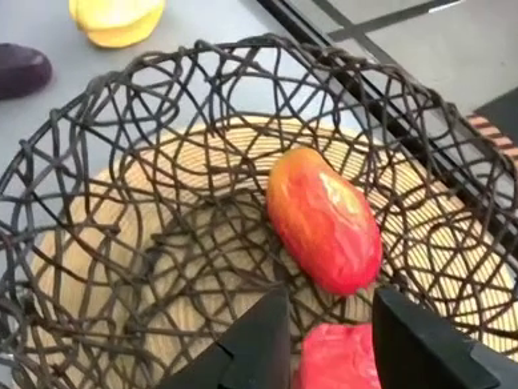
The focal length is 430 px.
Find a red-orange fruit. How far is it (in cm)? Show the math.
Location: (322, 219)
Opposite edges: (286, 250), (363, 193)
Span in pixels = √((363 − 286)² + (250 − 193)²) = 96 px
Actual span ≈ 6.7 cm
Depth = focal length × actual span / span in pixels = 430 × 6.7 / 96 = 30.0 cm
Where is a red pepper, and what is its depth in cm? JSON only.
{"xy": [333, 380], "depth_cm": 21.3}
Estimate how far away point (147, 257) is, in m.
0.31
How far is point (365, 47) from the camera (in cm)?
187.5
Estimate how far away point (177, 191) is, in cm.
33.0
